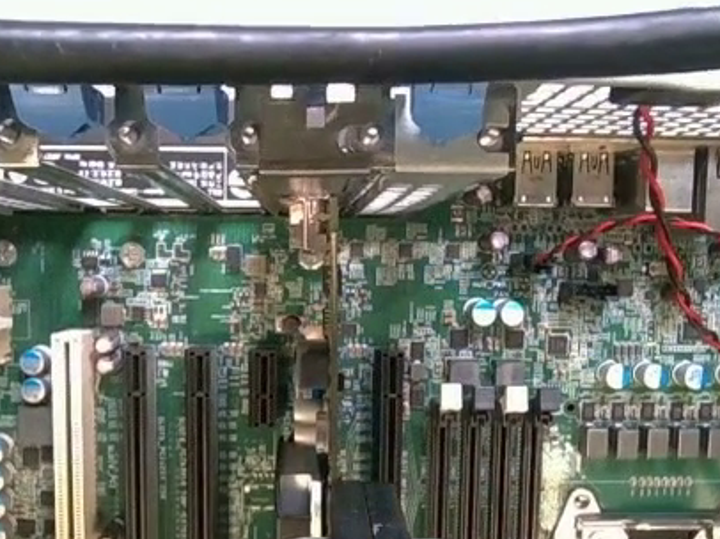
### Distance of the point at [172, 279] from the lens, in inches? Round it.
9 inches

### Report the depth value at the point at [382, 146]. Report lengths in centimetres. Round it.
12 centimetres

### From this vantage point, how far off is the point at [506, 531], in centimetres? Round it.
23 centimetres

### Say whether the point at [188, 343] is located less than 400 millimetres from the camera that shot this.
yes

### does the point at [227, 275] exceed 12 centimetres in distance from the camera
yes

